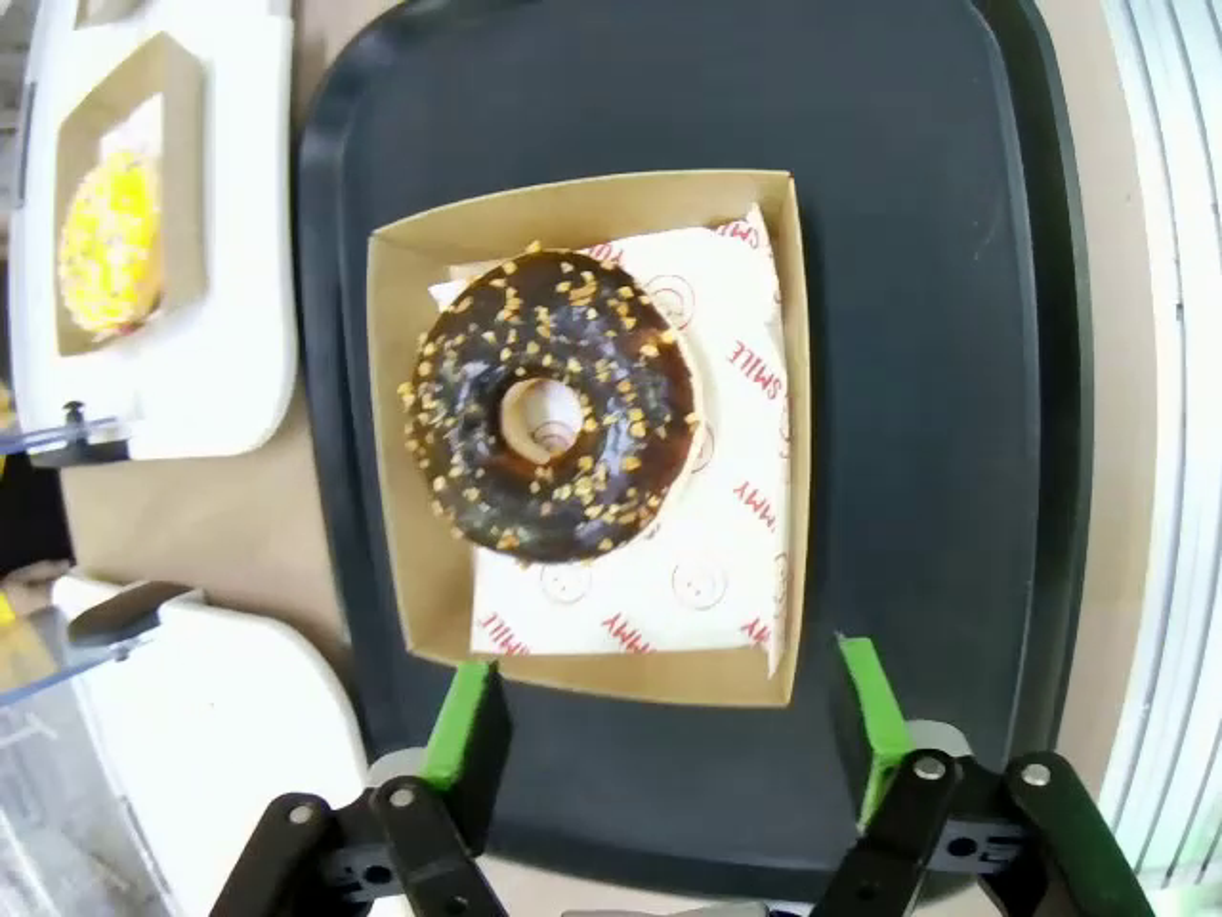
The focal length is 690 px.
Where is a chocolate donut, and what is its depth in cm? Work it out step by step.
Location: (562, 316)
Edges: (489, 273), (610, 549)
Apparent size = √((610 - 489)² + (549 - 273)²) = 301 px
Physical size ≈ 8.6 cm
Distance = focal length × physical size / apparent size = 690 × 8.6 / 301 = 19.7 cm
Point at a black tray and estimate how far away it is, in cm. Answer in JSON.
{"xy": [909, 113], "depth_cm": 17.3}
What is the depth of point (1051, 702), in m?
0.178
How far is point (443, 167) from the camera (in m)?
0.228
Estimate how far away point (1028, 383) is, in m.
0.176
